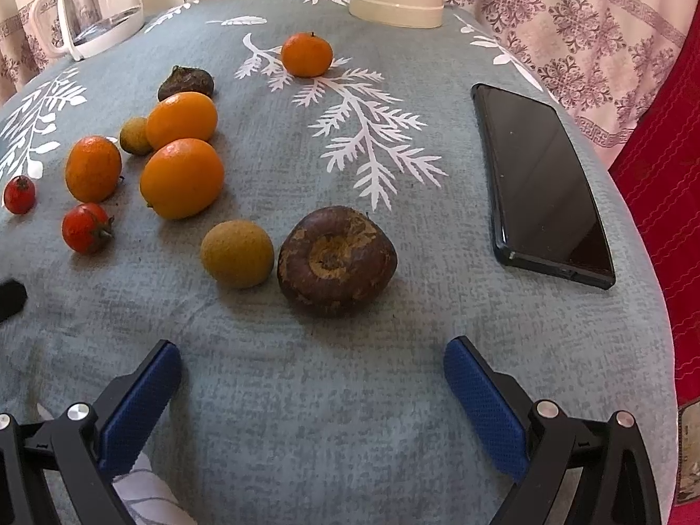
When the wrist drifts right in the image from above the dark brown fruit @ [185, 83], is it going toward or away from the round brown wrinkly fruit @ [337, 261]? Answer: toward
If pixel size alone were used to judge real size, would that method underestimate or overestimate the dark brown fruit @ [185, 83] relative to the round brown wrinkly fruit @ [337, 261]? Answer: underestimate
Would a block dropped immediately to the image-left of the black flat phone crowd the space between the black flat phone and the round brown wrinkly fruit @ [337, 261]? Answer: yes
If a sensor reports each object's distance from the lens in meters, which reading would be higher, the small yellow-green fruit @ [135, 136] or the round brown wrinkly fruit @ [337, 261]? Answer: the small yellow-green fruit
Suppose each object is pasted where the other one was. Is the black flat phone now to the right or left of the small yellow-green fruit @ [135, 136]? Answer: left
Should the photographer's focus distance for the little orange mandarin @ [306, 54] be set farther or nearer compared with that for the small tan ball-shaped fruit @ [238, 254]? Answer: farther
